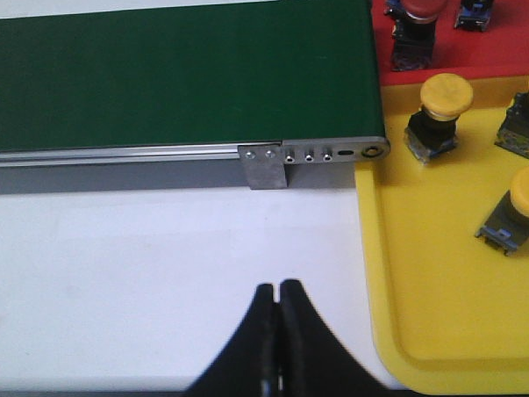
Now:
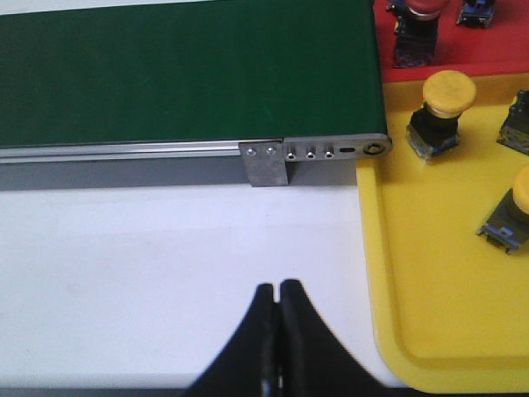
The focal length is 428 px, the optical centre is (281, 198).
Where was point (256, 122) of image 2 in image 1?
[255, 125]
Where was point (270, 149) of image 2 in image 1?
[269, 152]
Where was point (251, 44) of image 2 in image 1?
[250, 48]
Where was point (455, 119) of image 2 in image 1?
[453, 121]
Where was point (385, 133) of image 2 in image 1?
[383, 135]
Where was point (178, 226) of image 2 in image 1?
[178, 228]
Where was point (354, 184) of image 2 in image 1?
[353, 186]
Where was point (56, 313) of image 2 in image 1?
[56, 316]
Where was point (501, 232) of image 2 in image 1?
[499, 234]
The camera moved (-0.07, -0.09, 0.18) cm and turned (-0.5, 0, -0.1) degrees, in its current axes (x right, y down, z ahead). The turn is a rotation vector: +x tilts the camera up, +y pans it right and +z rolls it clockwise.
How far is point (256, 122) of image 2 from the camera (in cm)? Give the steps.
In image 1: (255, 125)
Lens distortion: small
Corrected for the turn = (255, 125) rotated by (0.5, 0, 0.1) degrees = (255, 121)
Parallax in x = 255 - 256 = -1 px, too small to triangulate
Estimated depth ≈ 32.9 cm
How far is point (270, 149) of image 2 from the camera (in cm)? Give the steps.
In image 1: (269, 152)
Lens distortion: small
Corrected for the turn = (269, 152) rotated by (0.5, 0, 0.1) degrees = (269, 148)
Parallax in x = 269 - 270 = -1 px, too small to triangulate
Estimated depth ≈ 32.7 cm
